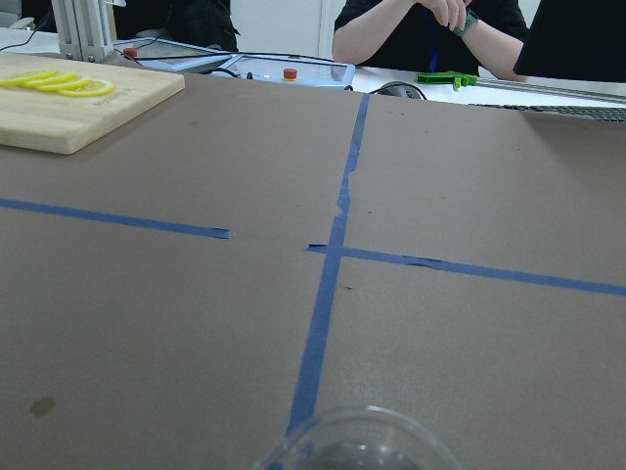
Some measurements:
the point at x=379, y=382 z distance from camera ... 210 mm
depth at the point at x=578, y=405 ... 208 mm
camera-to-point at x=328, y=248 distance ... 301 mm
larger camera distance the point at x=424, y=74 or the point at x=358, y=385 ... the point at x=424, y=74
